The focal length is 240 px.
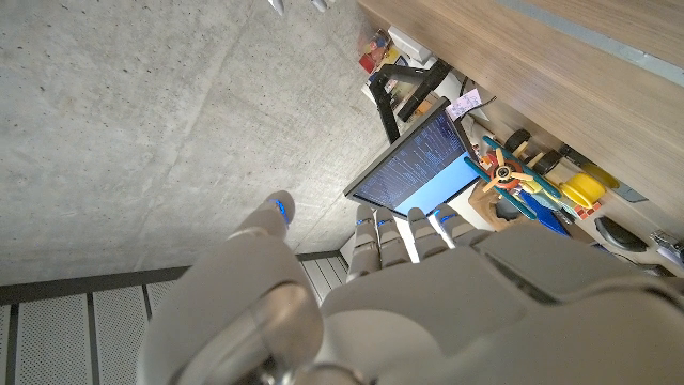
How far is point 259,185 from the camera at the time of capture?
1.334 metres

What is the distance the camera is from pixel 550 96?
36.8cm

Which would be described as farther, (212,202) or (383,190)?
(212,202)

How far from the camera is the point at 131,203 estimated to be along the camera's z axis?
100.1cm

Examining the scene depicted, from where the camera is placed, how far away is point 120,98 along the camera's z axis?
751 mm

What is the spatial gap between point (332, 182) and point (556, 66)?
1435 mm

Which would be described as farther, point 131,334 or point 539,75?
point 131,334

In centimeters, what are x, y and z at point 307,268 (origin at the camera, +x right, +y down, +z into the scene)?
(-33.1, 54.8, 218.9)

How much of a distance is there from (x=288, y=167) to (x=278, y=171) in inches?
2.34

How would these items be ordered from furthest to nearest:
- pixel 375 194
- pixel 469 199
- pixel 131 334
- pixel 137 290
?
pixel 469 199 → pixel 137 290 → pixel 131 334 → pixel 375 194

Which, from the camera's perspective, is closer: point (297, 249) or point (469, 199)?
point (469, 199)

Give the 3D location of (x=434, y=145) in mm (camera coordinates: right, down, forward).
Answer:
(274, -161, 712)

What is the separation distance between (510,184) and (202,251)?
5.196 ft

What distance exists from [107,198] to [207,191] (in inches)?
13.97

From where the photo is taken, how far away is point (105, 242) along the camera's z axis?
105.1 cm

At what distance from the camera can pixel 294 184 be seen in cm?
149.1

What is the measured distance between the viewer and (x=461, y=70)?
545 mm

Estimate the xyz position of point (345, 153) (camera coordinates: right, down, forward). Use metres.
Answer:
(0.017, -0.308, 1.561)

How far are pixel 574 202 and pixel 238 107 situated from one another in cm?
117.0

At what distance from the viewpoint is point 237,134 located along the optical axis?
41.62 inches

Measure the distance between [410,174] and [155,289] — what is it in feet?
4.590

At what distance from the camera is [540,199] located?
0.897 meters

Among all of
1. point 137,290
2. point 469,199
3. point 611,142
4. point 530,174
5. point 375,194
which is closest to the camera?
point 611,142
